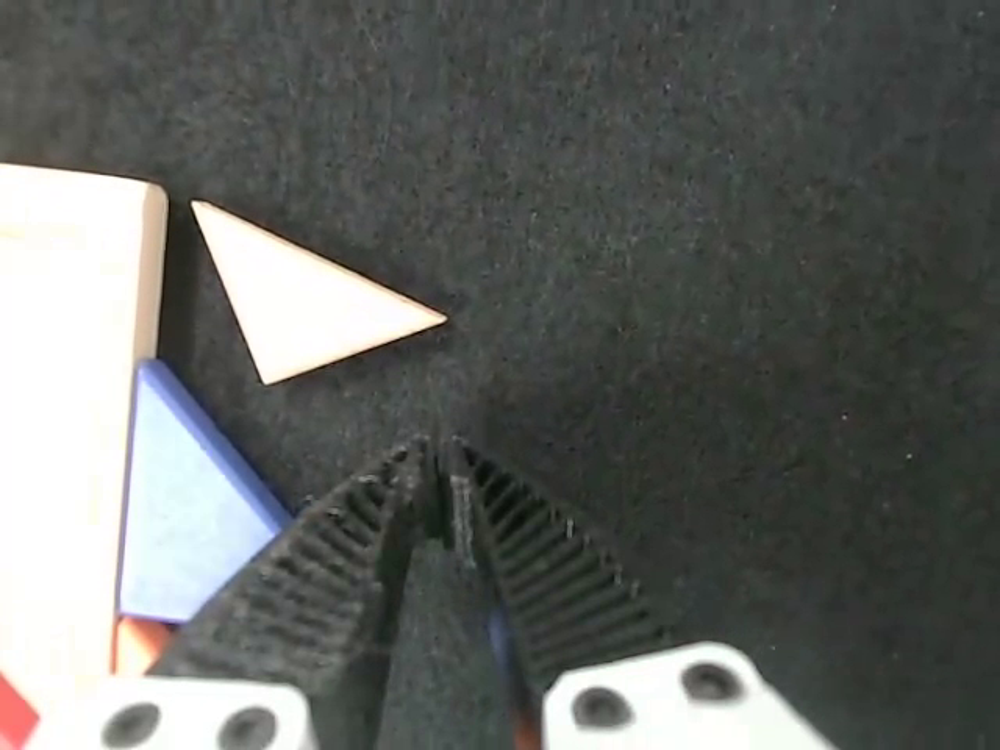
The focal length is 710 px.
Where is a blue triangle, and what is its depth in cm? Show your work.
Pixel: (186, 502)
Edges: (128, 489), (279, 502)
Span in pixels = sqrt((279 - 128)**2 + (502 - 489)**2) = 152 px
True span ~ 2.7 cm
Depth = focal length * true span / span in pixels = 710 * 2.7 / 152 = 12.6 cm
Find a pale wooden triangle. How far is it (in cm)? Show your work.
Pixel: (307, 307)
Edges: (261, 382), (320, 257)
Span in pixels = sqrt((320 - 261)**2 + (382 - 257)**2) = 138 px
True span ~ 2.6 cm
Depth = focal length * true span / span in pixels = 710 * 2.6 / 138 = 13.4 cm
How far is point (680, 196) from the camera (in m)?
0.134
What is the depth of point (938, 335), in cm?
13.5
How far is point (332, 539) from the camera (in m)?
0.102
